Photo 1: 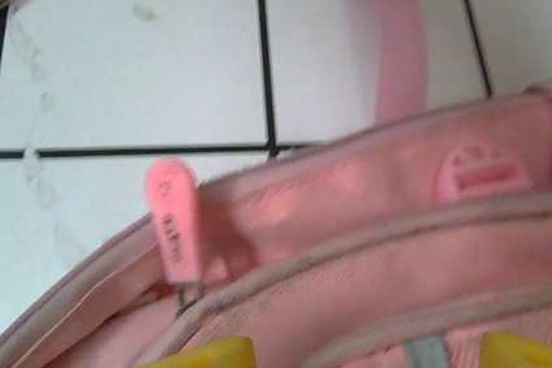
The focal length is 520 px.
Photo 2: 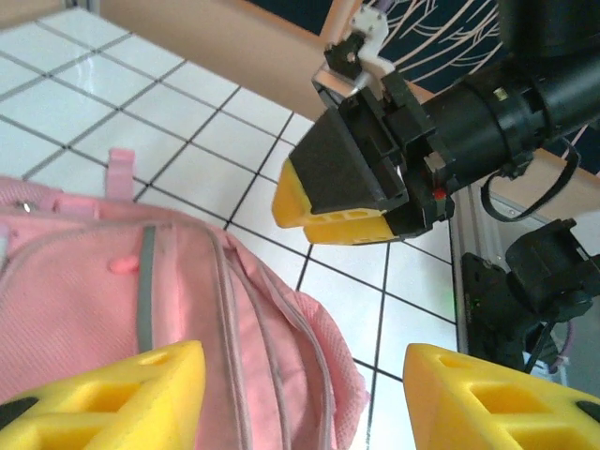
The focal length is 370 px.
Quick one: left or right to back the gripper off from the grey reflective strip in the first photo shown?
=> left
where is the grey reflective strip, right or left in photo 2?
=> left
